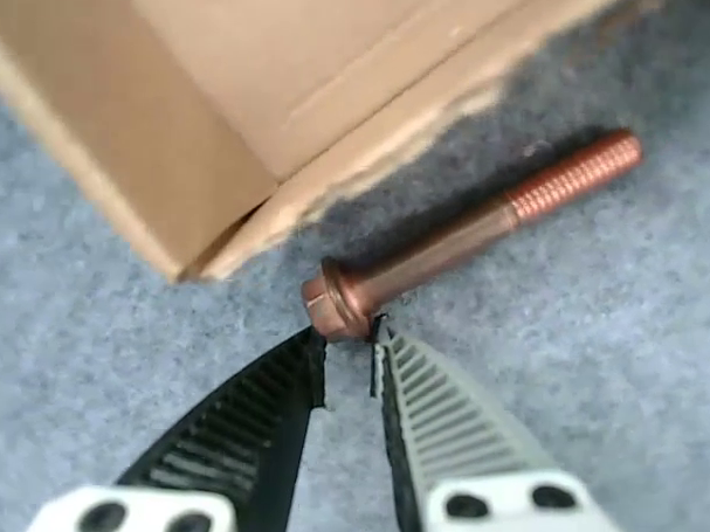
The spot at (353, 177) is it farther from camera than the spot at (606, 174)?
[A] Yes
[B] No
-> B
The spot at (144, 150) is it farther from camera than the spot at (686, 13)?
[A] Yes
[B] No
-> B
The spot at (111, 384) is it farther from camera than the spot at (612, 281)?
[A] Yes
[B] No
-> A
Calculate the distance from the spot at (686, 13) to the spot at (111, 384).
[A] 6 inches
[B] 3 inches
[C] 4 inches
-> A
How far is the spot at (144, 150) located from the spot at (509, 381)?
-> 4 inches
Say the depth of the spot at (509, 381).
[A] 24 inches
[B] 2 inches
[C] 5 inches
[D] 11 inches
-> C
